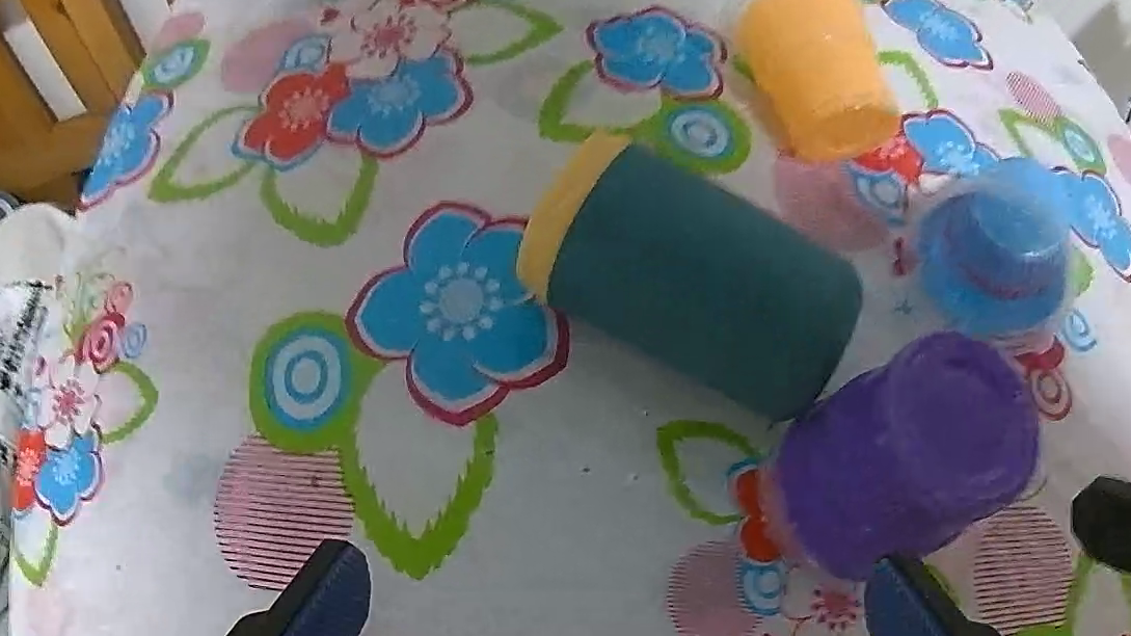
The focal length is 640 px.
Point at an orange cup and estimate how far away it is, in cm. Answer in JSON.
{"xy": [814, 68], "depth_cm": 25.1}
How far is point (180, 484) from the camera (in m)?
0.20
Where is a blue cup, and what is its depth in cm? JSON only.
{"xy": [997, 256], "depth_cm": 23.2}
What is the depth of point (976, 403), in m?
0.16
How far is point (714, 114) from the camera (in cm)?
29.6
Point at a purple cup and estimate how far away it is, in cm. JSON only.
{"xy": [900, 461], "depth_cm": 15.1}
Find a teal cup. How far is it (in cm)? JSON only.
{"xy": [690, 289], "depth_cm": 19.8}
